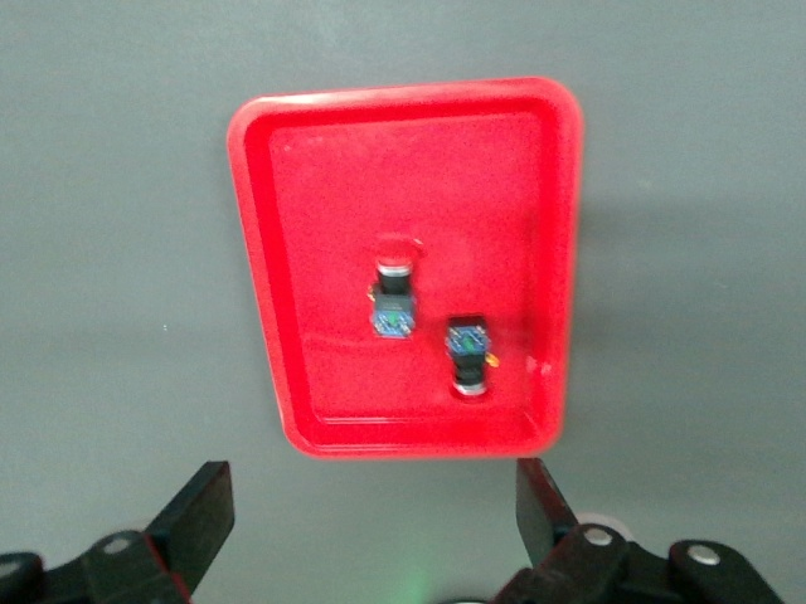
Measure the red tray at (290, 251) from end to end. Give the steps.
Physical size ≈ 33.4 cm
Edges: (402, 86), (423, 456)
Size in the image = √((423 − 402)² + (456 − 86)²) = 371 px
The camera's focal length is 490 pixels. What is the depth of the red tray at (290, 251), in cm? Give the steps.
Distance = focal length × physical size ÷ size in the image = 490 × 33.4 ÷ 371 = 44.1 cm
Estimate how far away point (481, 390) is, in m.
0.448
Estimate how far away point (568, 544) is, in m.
0.104
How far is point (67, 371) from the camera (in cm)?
49.7
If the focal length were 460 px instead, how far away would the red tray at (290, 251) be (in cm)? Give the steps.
Distance = focal length × physical size ÷ size in the image = 460 × 33.4 ÷ 371 = 41.4 cm
